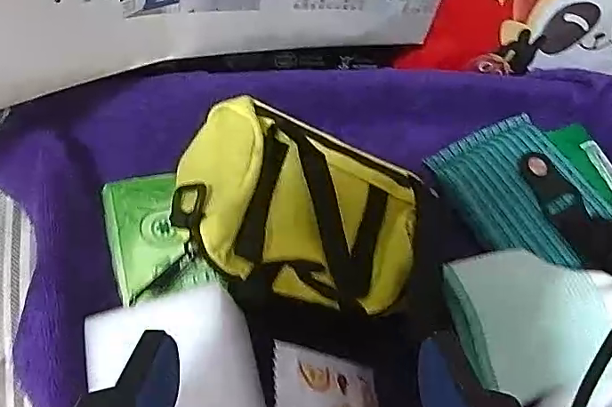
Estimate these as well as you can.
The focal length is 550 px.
Say someone nudges the green booklet straight away from the middle of the picture. Would it slide right or left?
[a] right
[b] left
=> b
In the camera's view, should the gripper head left or right to get from the yellow pouch to the green booklet?
[a] left
[b] right
=> a
Would turning the camera left swing it away from or toward the mint cloth at x=531, y=315?
[a] away from
[b] toward
=> a
After a quarter turn to the left, which edge would the mint cloth at x=531, y=315 be closer to, the top or bottom?
[a] bottom
[b] top
=> b
